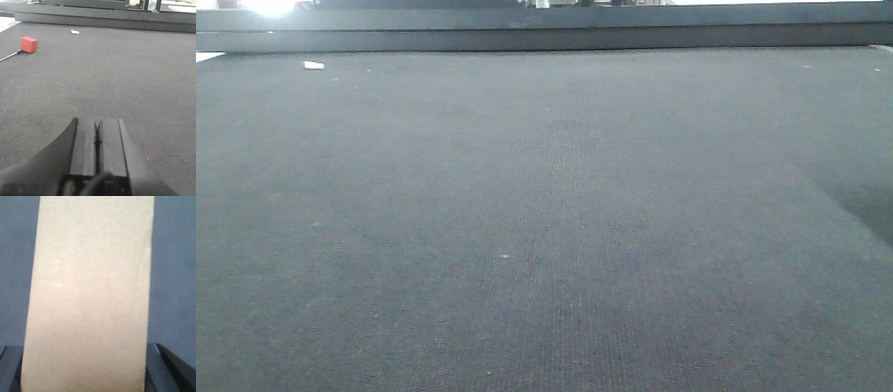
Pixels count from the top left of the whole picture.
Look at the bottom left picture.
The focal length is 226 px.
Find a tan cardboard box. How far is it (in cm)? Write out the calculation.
Position in the image: (88, 300)
Endpoints: (30, 302), (148, 308)
Apparent span = sqrt((148 - 30)^2 + (308 - 302)^2) = 118 px
Real span ≈ 4.6 cm
Distance = focal length * real span / apparent span = 226 * 4.6 / 118 = 8.8 cm
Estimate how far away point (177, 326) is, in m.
0.417
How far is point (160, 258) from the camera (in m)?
0.534
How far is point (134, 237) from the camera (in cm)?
9.0
